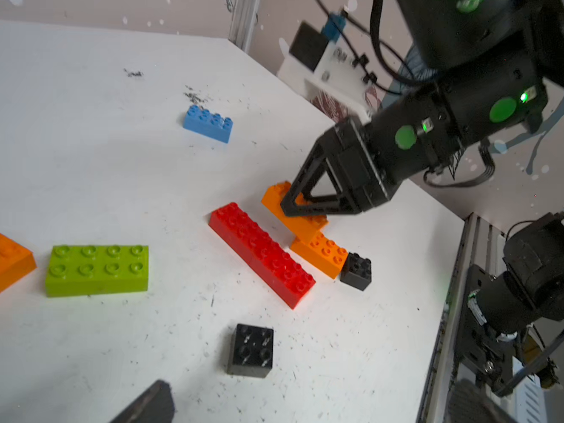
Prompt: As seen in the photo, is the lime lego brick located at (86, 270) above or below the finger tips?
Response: above

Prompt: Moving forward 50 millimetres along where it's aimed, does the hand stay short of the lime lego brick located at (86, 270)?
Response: yep

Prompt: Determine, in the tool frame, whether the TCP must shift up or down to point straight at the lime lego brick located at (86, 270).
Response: down

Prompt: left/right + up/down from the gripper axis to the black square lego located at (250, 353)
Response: left by 45 millimetres and down by 90 millimetres

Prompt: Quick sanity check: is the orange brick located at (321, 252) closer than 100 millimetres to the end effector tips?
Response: nope

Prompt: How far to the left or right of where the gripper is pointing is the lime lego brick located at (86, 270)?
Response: left by 167 millimetres

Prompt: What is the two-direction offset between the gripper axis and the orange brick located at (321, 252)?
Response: right by 14 millimetres and down by 84 millimetres

